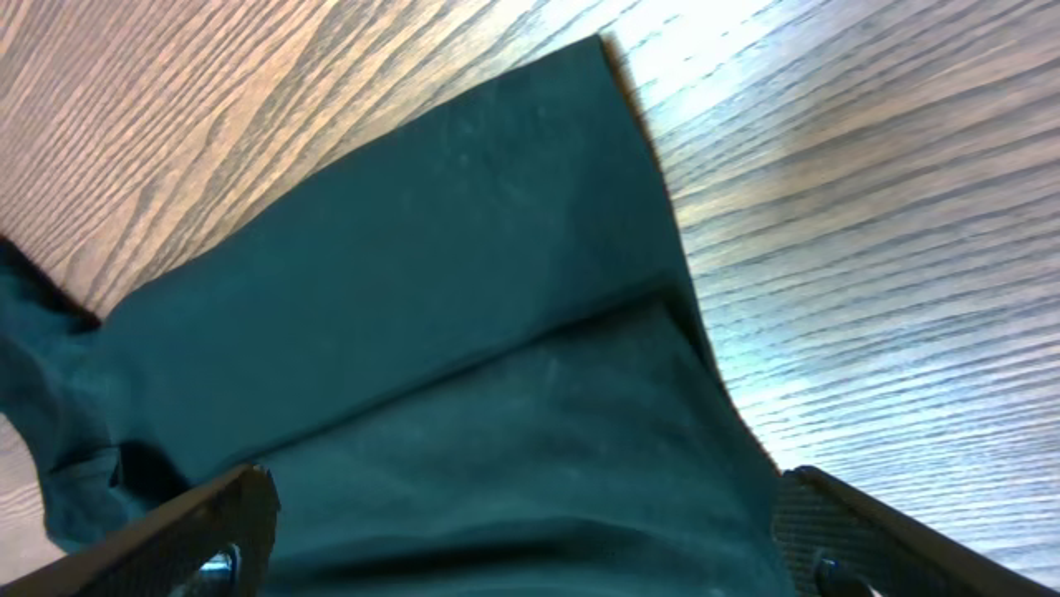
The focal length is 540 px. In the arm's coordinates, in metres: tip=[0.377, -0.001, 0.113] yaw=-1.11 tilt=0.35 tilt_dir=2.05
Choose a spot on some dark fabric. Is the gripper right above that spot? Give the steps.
Dark fabric: pixel (428, 345)
Spot straight below the gripper: (638, 263)
Offset right in the image ≈ -0.091 m
Offset up in the image ≈ -0.053 m
Image right, in the arm's axes = (cos(yaw), sin(yaw)) = (cos(-1.11), sin(-1.11)) = (0.445, -0.896)
Image up, in the arm's axes = (-sin(yaw), cos(yaw)) = (0.896, 0.445)
Move = offset right · image right + offset up · image up = -0.091 · (0.445, -0.896) + (-0.053) · (0.896, 0.445) = (-0.088, 0.058) m
New position = tip + move = (0.377, -0.001) + (-0.088, 0.058) = (0.289, 0.057) m
Distance to move = √((-0.088)² + 0.058²) = 0.105 m
Lined up (within 0.02 m)? 0.105 ≥ 0.02, so no
